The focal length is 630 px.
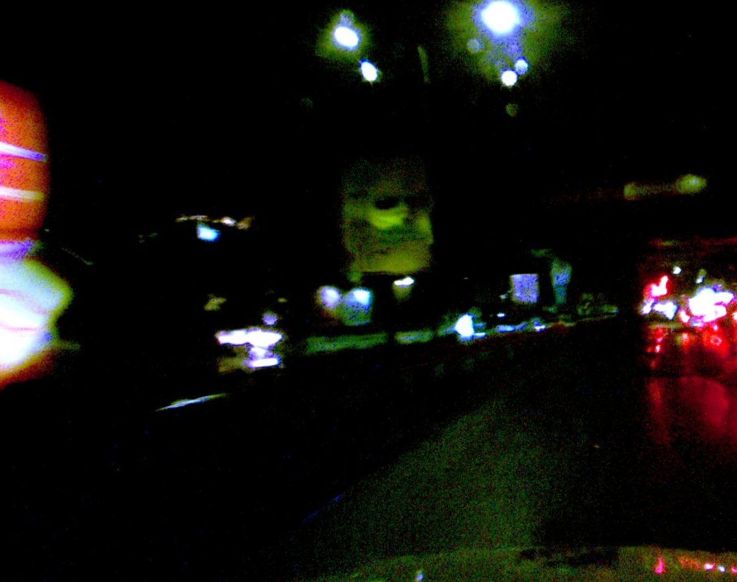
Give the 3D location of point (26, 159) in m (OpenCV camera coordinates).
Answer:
(-3.69, -1.48, 8.83)

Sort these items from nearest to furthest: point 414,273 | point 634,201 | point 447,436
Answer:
point 447,436 < point 414,273 < point 634,201

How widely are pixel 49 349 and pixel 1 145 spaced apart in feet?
7.66

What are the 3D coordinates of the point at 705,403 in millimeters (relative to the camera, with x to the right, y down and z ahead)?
(5434, 1821, 9146)

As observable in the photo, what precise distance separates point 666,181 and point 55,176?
26.1 meters

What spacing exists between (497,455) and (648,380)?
7648mm

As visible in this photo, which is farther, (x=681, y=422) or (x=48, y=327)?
(x=48, y=327)

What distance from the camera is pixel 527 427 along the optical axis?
821 centimetres

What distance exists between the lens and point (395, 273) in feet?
53.1

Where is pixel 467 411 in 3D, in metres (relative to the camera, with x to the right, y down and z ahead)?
(1.58, 1.87, 9.74)

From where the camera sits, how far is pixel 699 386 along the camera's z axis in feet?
37.0

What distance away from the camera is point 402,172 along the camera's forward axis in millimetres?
16129

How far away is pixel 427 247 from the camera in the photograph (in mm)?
15880

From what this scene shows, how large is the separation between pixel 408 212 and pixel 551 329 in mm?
14858

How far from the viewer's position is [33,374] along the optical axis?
8.75m

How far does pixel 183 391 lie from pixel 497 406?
5.63 m

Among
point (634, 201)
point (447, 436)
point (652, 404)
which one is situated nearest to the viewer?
point (447, 436)

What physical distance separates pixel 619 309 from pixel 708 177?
79.4 feet

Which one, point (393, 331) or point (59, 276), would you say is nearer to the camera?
point (59, 276)

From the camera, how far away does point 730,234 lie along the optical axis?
27440 mm

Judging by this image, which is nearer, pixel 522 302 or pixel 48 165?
pixel 48 165

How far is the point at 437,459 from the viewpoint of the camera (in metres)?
6.77

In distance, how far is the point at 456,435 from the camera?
7.87m
